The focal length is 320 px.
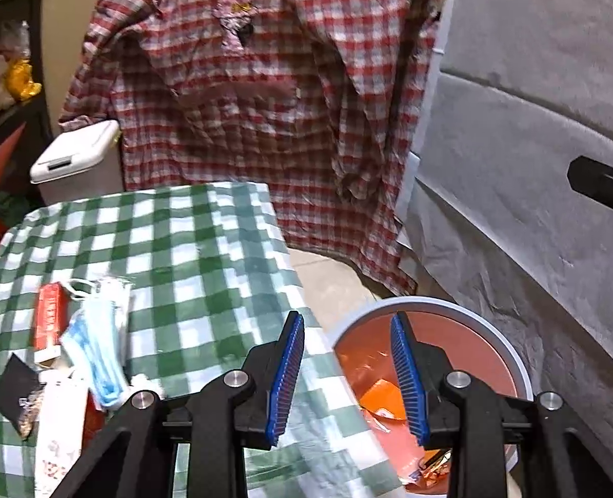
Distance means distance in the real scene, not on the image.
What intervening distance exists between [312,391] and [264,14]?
0.636m

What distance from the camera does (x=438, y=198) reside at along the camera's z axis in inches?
18.27

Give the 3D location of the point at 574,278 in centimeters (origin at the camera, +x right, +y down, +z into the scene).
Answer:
(28.9, 3.6, 25.2)

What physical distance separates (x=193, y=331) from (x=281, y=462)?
0.148 metres

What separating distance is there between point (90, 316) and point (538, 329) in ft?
1.594

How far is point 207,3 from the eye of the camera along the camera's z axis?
0.509m

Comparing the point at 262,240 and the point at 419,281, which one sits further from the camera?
the point at 419,281

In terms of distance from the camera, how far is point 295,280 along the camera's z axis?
0.353 meters

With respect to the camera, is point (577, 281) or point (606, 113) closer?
point (606, 113)

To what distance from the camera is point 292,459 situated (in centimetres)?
20.3

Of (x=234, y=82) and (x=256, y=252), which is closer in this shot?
(x=256, y=252)

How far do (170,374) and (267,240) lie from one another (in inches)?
8.06

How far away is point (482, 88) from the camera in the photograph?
13.15 inches

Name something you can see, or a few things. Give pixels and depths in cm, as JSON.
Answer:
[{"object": "masks", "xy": [102, 342], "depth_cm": 21.9}]

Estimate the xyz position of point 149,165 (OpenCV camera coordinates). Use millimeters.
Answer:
(-419, -212, 740)

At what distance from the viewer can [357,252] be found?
762mm

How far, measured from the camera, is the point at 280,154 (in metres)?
0.696

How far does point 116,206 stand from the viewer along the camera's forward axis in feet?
1.374
